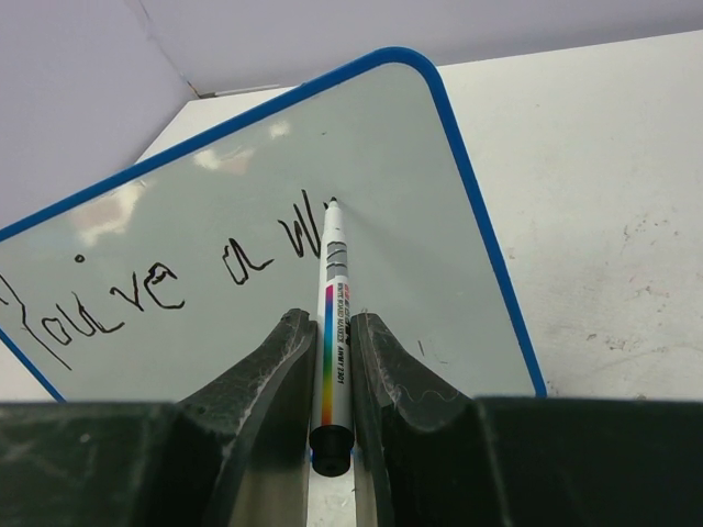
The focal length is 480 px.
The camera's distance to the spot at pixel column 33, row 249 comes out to 0.259 m.
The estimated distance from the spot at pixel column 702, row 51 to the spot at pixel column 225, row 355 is 0.480 m.
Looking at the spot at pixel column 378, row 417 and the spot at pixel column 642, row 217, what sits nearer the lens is the spot at pixel column 378, row 417.
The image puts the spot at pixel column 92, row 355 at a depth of 0.290 m.
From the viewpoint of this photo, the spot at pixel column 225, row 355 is 0.275 m away.
